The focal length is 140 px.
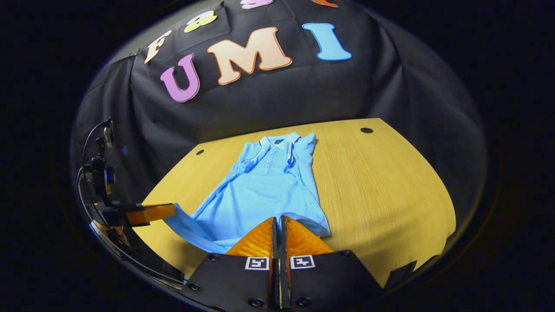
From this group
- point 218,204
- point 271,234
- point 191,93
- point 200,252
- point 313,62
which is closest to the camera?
point 271,234

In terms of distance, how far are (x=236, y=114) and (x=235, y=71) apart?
0.832 ft

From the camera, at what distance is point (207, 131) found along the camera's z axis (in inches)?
27.62

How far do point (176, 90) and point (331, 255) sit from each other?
2.750ft

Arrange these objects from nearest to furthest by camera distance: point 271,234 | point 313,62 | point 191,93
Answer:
point 271,234 < point 313,62 < point 191,93

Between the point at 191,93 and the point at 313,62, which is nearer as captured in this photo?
the point at 313,62

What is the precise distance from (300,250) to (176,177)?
0.650m

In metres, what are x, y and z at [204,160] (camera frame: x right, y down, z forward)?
(-0.339, 0.003, 0.578)

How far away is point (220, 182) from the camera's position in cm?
38.3

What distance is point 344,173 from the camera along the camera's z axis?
1.057ft

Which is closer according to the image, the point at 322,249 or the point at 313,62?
the point at 322,249

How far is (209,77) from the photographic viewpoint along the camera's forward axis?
1.621 ft

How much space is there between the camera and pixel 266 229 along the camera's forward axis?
11.1 cm

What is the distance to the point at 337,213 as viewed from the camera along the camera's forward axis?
9.38 inches

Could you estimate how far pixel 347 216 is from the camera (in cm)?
22.6

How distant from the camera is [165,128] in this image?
0.610 meters

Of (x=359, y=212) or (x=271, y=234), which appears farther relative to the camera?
(x=359, y=212)

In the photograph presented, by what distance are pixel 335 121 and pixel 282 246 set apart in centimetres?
66.0

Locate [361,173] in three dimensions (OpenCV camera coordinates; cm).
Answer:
(21.2, 4.0, 30.5)

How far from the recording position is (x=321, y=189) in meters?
0.304

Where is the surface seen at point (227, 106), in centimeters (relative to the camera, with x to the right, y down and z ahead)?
(-25.1, -30.2, 61.4)

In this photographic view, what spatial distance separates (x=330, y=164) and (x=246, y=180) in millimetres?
243

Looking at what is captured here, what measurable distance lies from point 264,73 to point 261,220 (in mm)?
629
